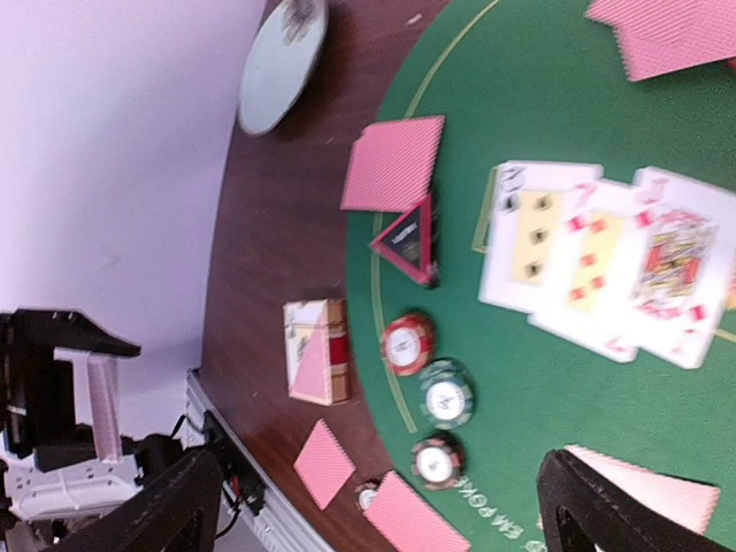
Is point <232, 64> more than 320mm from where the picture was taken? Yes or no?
yes

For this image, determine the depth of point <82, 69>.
41.2cm

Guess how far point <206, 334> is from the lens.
59.2cm

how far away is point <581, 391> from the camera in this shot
18.8cm

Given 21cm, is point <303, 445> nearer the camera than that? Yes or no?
no

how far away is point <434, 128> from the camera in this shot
26.3cm

